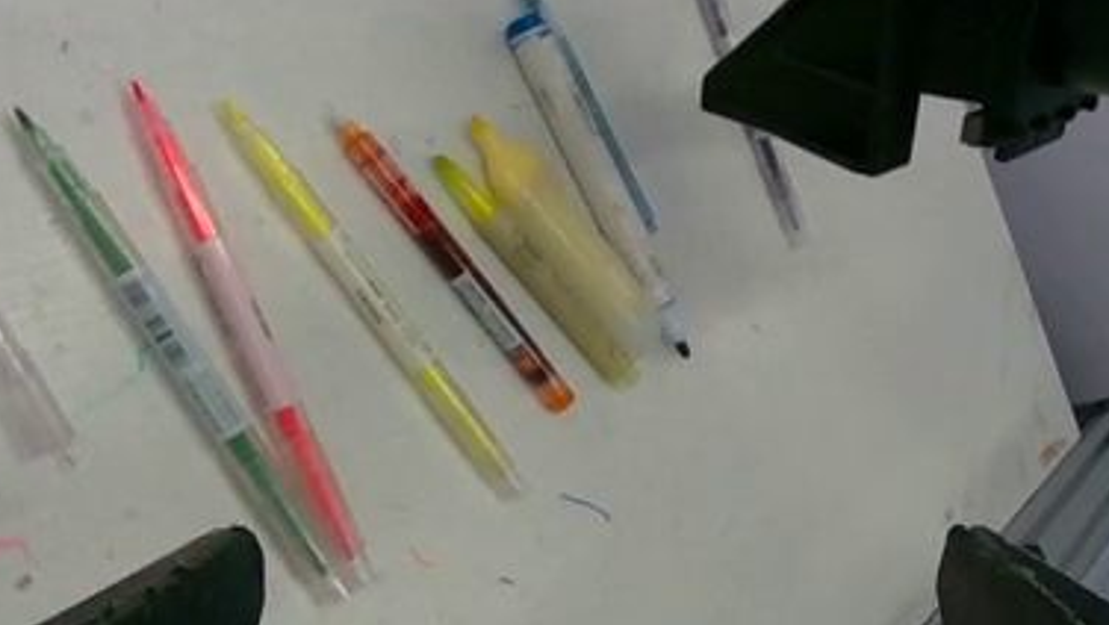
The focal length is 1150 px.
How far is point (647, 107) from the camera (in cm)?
46.9
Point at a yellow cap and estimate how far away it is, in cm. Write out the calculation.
Location: (278, 172)
Endpoints: (222, 108), (327, 235)
Size in pixels = sqrt((327 - 222)**2 + (235 - 108)**2) = 165 px
True size ~ 4.5 cm
Depth = focal length * true size / size in pixels = 1150 * 4.5 / 165 = 31.4 cm
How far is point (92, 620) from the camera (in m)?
0.108
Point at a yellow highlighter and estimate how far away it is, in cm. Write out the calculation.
Location: (337, 252)
Endpoints: (225, 104), (517, 493)
Size in pixels = sqrt((517 - 225)**2 + (493 - 104)**2) = 486 px
True size ~ 14.3 cm
Depth = focal length * true size / size in pixels = 1150 * 14.3 / 486 = 33.8 cm
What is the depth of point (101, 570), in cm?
26.7
